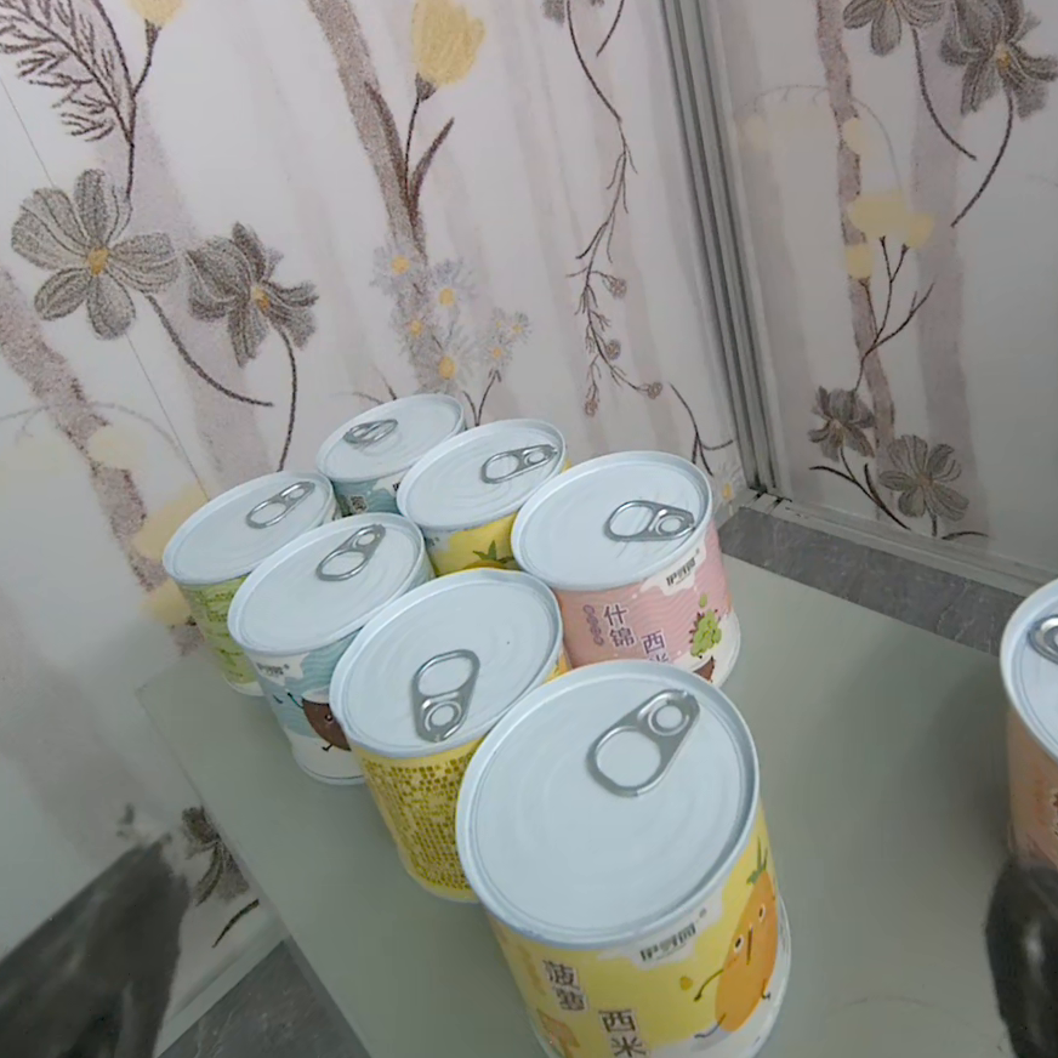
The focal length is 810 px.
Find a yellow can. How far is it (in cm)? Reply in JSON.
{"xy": [459, 647], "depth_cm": 25.8}
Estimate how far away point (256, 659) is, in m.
0.284
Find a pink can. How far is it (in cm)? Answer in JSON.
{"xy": [612, 530], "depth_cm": 28.9}
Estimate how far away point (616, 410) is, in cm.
91.7
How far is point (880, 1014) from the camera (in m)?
0.196
